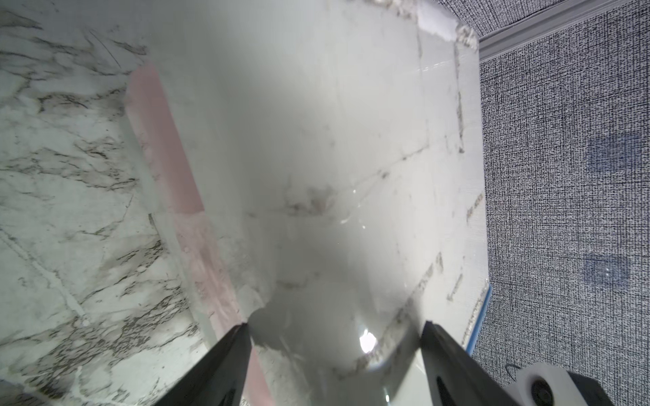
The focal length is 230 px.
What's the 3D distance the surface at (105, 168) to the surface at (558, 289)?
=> roughly 841 millimeters
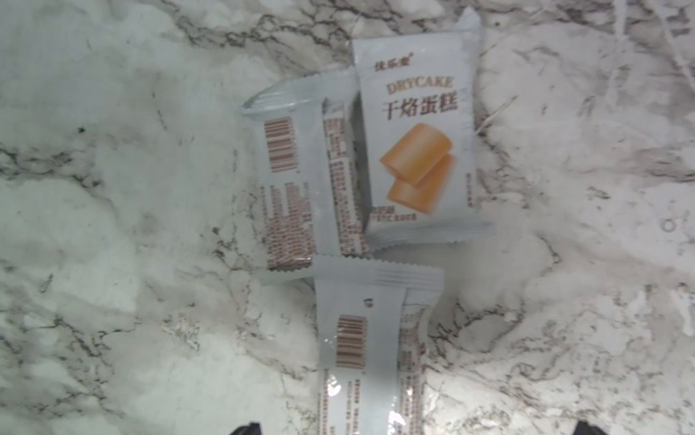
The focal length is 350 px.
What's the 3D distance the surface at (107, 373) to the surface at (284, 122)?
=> roughly 143 millimeters
